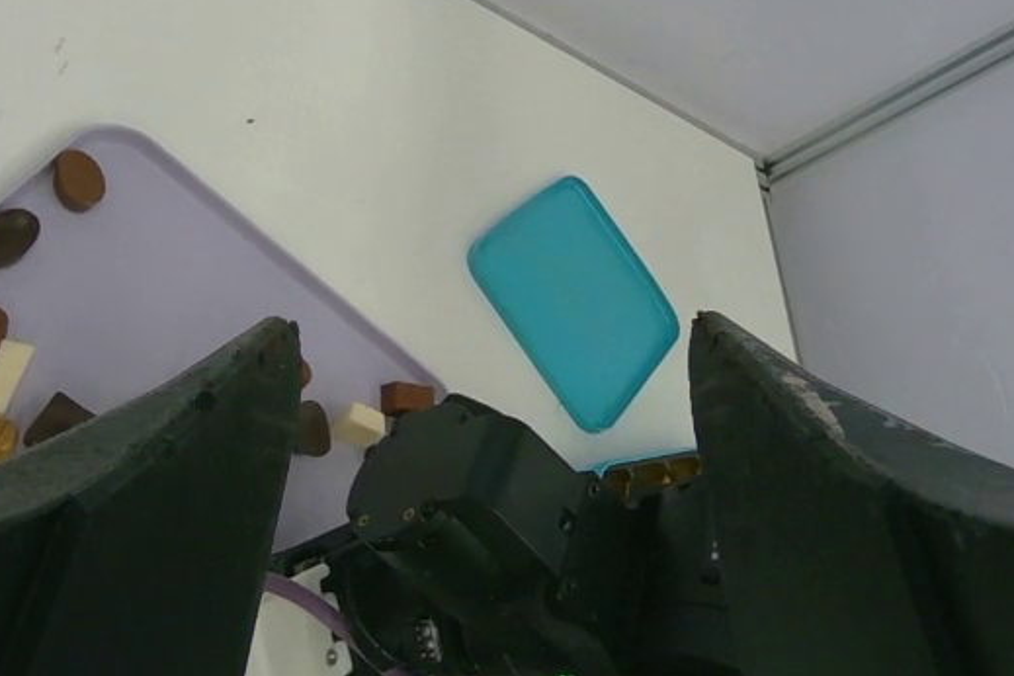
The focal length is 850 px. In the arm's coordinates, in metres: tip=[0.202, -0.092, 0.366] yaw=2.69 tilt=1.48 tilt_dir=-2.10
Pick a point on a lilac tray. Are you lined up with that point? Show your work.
Lilac tray: pixel (153, 274)
Where the gripper would land if lowered vertically: (8, 596)
Gap right in the image ≈ 0.028 m
Gap up in the image ≈ 0.178 m
Image right, in the arm's axes = (cos(yaw), sin(yaw)) = (cos(2.69), sin(2.69)) = (-0.900, 0.436)
Image up, in the arm's axes = (-sin(yaw), cos(yaw)) = (-0.436, -0.900)
Move = gap right * image right + gap up * image up = 0.028 * (-0.900, 0.436) + 0.178 * (-0.436, -0.900) = (-0.103, -0.148) m
Goal = tip + move = (0.202, -0.092) + (-0.103, -0.148) = (0.099, -0.240) m
Length of the move = sqrt((-0.103)^2 + (-0.148)^2) = 0.180 m
Lined up (within 0.02 m)? 0.180 >= 0.02, so no
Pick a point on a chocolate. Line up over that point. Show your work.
Chocolate: pixel (4, 235)
Where the gripper would land if lowered vertically: (8, 596)
Gap right in the image ≈ -0.052 m
Gap up in the image ≈ 0.165 m
Image right, in the arm's axes = (cos(yaw), sin(yaw)) = (cos(2.69), sin(2.69)) = (-0.900, 0.436)
Image up, in the arm's axes = (-sin(yaw), cos(yaw)) = (-0.436, -0.900)
Move = gap right * image right + gap up * image up = -0.052 * (-0.900, 0.436) + 0.165 * (-0.436, -0.900) = (-0.025, -0.171) m
Goal = tip + move = (0.202, -0.092) + (-0.025, -0.171) = (0.177, -0.263) m
Length of the move = sqrt((-0.025)^2 + (-0.171)^2) = 0.173 m
Lined up before the move (within 0.02 m)? 0.173 >= 0.02, so no
